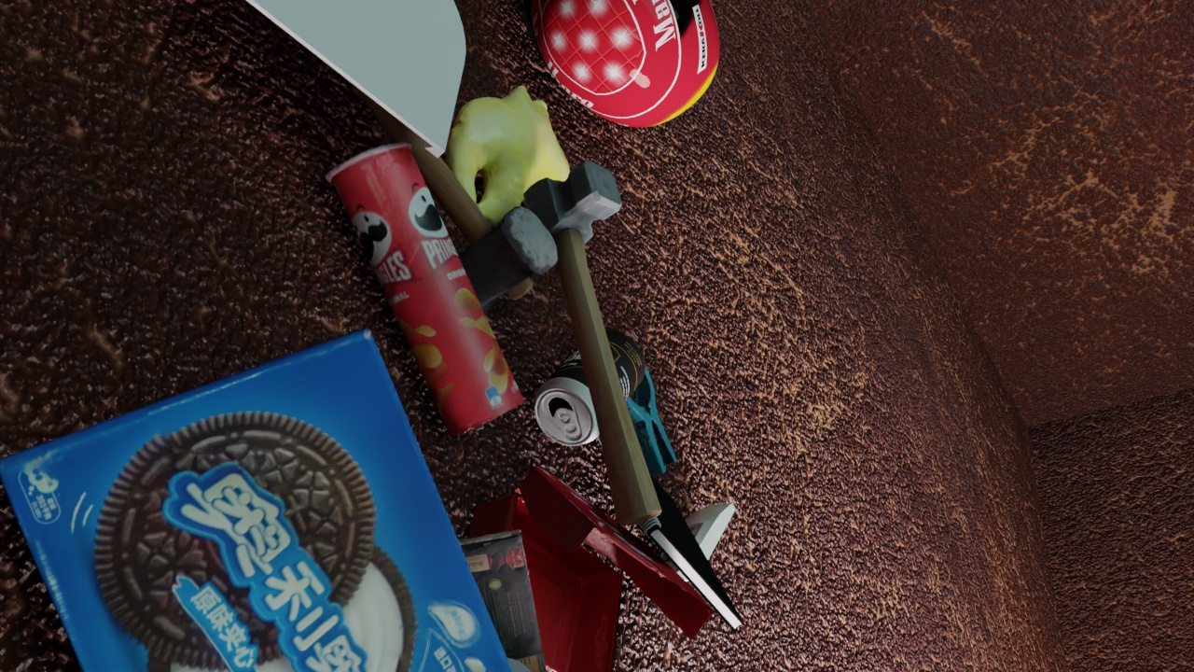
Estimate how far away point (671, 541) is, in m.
0.815
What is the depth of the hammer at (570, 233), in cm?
75.4
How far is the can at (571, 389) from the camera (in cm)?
84.2
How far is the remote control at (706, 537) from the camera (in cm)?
92.6
